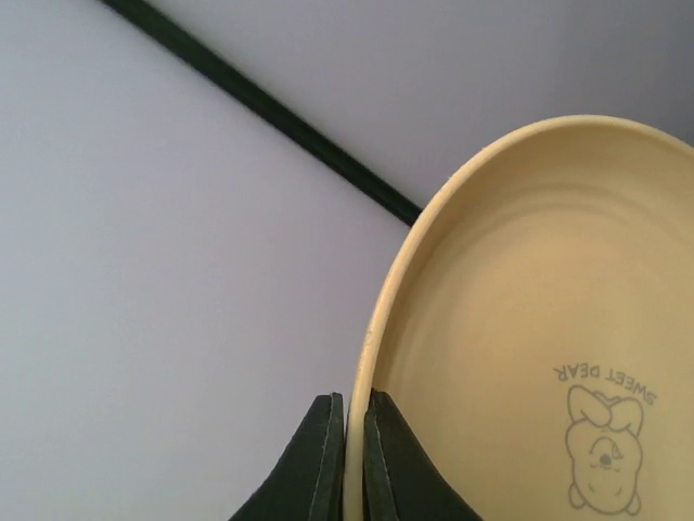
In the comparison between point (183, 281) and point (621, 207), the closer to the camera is point (621, 207).
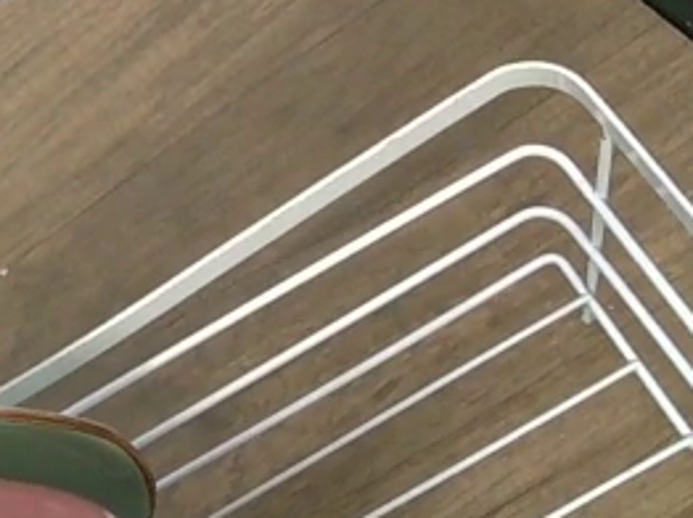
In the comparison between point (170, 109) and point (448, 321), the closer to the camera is point (448, 321).
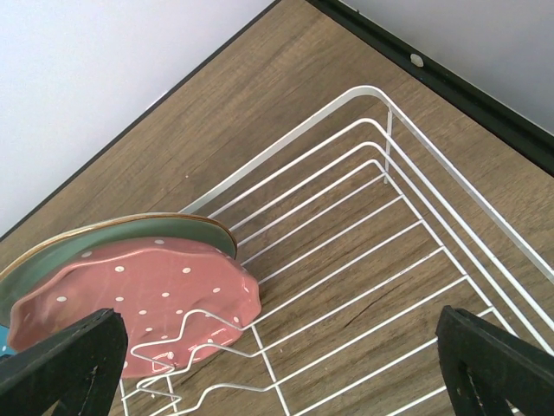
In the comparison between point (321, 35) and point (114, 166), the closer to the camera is point (321, 35).
